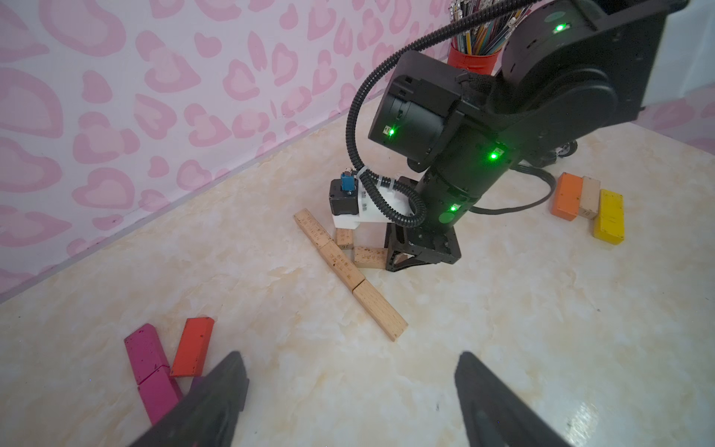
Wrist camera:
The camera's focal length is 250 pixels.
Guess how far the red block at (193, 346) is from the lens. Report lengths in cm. I'd estimate 29.7cm.
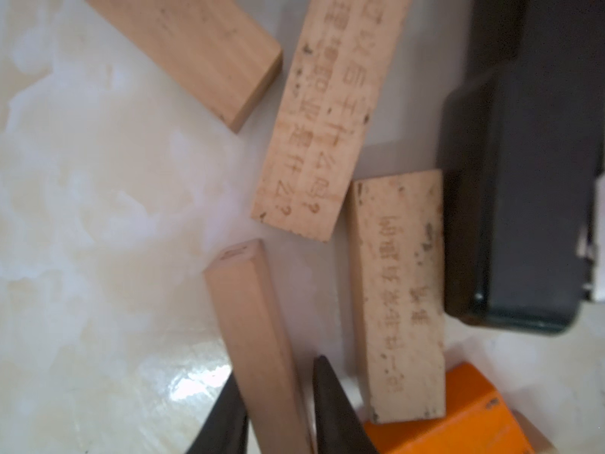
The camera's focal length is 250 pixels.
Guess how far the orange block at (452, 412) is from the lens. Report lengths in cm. I'd estimate 9.0cm.
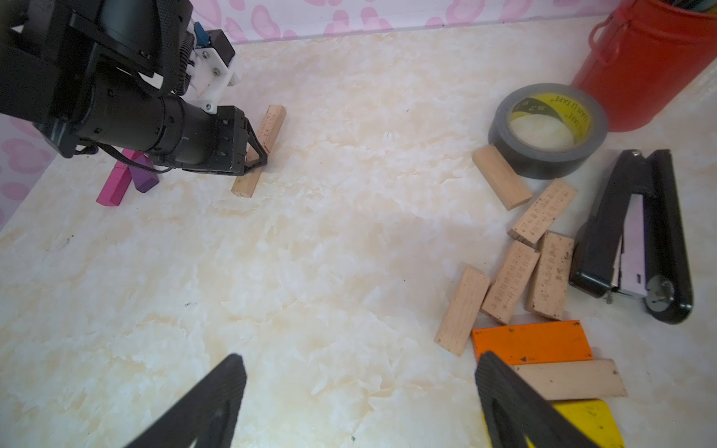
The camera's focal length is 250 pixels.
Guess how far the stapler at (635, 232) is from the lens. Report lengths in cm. I'd estimate 22.6cm.
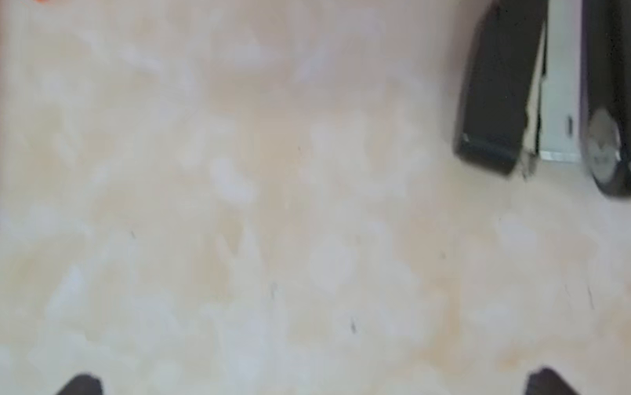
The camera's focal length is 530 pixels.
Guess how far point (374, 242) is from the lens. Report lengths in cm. I'd estimate 24.6cm.
